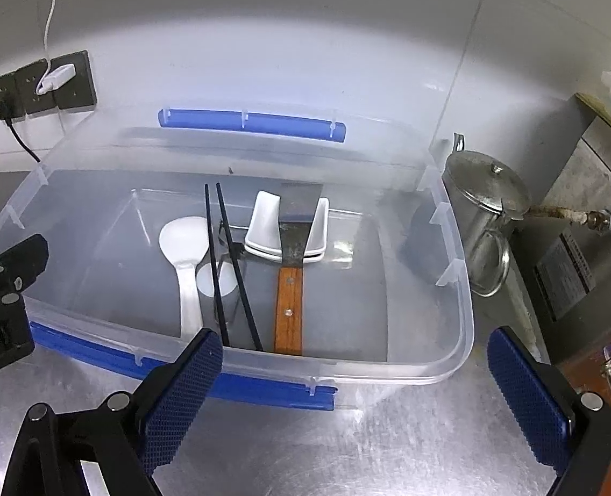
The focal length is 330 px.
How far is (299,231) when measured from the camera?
339mm

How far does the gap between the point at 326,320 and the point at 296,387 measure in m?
0.163

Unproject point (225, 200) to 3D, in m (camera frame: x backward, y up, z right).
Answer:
(-0.429, 0.062, -0.108)

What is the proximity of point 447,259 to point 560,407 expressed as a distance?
0.605 ft

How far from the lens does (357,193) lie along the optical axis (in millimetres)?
460

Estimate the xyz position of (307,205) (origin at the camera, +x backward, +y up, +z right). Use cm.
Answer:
(-37.4, 4.8, 0.2)

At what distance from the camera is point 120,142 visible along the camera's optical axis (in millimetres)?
433

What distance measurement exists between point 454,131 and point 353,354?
1.019 feet

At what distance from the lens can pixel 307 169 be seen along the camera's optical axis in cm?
45.1

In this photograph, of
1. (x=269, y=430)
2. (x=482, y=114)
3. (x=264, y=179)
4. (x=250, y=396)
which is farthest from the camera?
(x=264, y=179)

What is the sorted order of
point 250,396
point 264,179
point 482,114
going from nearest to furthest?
1. point 250,396
2. point 482,114
3. point 264,179

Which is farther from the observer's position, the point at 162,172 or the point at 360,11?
the point at 162,172

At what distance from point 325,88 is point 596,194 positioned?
14.29 inches

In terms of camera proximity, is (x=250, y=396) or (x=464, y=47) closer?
(x=250, y=396)

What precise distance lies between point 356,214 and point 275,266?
0.459 ft

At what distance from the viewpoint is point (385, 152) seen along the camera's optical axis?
42.6 centimetres

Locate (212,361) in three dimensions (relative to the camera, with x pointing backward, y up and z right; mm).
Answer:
(-105, -38, -32)

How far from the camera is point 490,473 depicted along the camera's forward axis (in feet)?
0.775

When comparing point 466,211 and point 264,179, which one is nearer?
point 466,211

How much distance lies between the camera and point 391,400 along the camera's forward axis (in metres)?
0.291

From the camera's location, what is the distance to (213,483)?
0.750ft

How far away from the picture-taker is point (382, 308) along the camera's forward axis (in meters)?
0.356

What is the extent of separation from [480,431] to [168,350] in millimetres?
302
